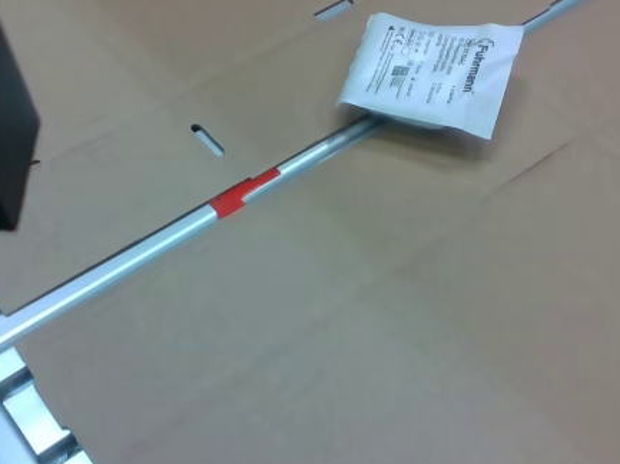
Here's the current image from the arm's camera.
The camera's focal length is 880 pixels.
- What's the depth to the metal seam rail at (275,179) in inches?
= 18.0
- As seen in the photo, which lies farther from the camera: the spot at (365,218) or the spot at (569,408)?
= spot at (365,218)
- what's the real distance the spot at (516,112) to the spot at (593,301)
Use inches.
= 4.9
- So how far away from us is the spot at (257,254) in this picture in inches?
= 16.8
